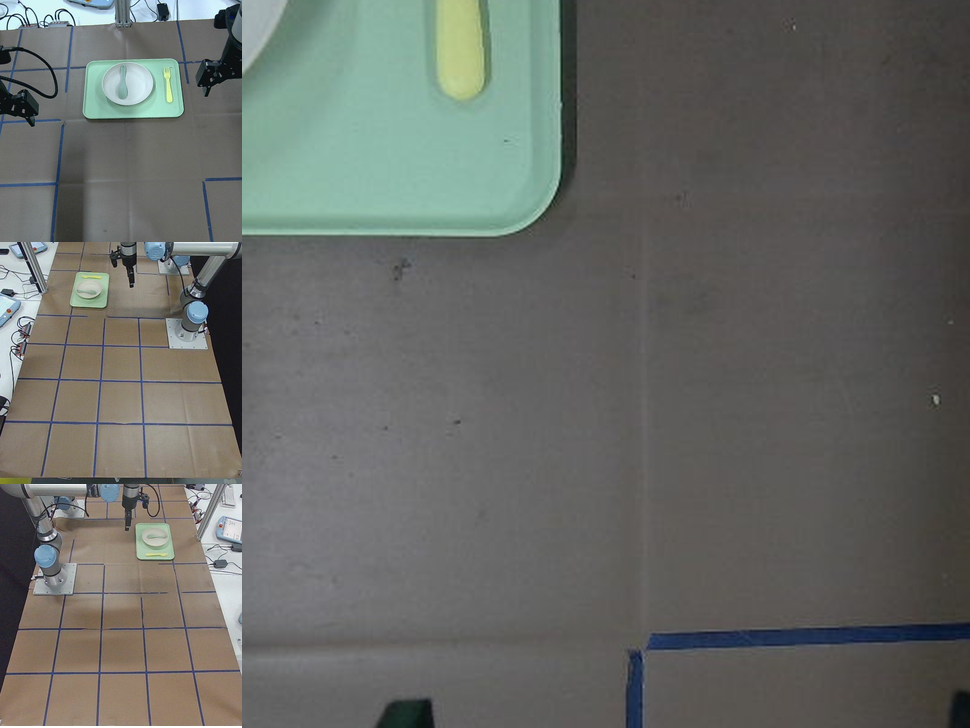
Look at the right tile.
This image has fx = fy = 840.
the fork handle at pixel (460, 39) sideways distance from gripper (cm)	left 9
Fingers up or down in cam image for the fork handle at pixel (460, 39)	up
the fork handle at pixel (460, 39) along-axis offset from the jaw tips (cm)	25
